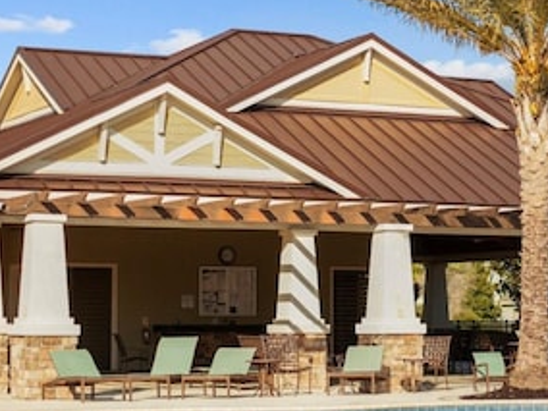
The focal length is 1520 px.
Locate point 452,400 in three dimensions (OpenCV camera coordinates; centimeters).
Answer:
(265, 290, 2246)

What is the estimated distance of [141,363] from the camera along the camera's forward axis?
3084 cm

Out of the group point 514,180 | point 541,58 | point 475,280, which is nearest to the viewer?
point 541,58

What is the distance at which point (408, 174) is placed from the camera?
28048mm

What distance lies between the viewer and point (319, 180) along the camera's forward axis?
26.0 meters

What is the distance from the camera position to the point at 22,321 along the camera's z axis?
924 inches

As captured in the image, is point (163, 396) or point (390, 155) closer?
point (163, 396)

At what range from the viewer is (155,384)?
27.0 meters

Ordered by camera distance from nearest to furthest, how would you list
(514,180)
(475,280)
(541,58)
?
(541,58) → (514,180) → (475,280)

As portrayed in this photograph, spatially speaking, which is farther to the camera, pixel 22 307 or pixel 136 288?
pixel 136 288

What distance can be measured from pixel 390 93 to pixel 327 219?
6.50m

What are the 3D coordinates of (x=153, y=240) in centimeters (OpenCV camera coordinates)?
(-243, 70, 3100)

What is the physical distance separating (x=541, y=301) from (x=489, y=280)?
1483 inches

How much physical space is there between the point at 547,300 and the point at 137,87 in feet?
25.3

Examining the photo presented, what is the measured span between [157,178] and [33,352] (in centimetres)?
368

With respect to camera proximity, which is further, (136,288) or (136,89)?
(136,288)

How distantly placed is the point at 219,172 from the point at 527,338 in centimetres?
597

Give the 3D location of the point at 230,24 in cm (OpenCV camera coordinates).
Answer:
(-99, -415, 3492)

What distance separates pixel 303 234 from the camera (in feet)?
84.3

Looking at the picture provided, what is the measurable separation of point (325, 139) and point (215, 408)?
9.48 m

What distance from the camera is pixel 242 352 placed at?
23254mm

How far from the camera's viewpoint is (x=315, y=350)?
25.6 m

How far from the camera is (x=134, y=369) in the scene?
30.9m
